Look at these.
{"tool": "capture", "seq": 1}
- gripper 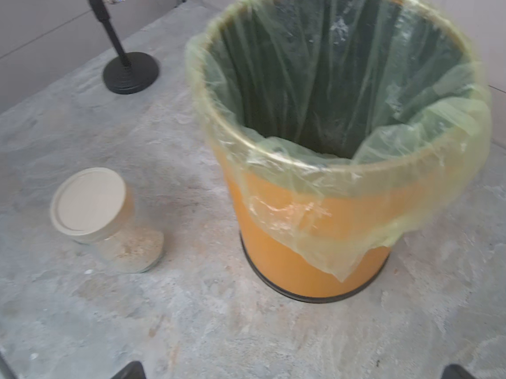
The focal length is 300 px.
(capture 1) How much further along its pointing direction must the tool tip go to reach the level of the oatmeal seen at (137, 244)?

0.251 metres.

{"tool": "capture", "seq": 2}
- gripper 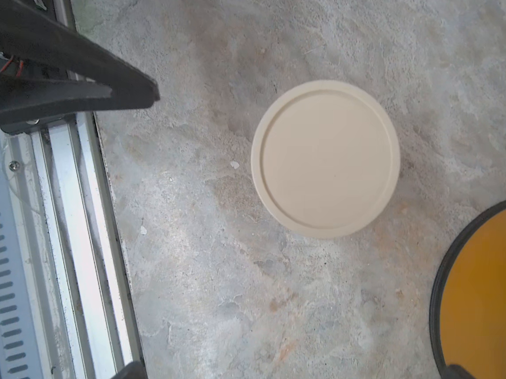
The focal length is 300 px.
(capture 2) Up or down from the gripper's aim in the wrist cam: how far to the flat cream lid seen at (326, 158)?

Should be 0.036 metres up.

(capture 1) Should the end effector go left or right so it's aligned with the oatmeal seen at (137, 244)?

Left for the oatmeal seen at (137, 244).

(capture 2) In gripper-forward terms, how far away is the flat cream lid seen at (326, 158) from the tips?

Something like 0.093 metres.

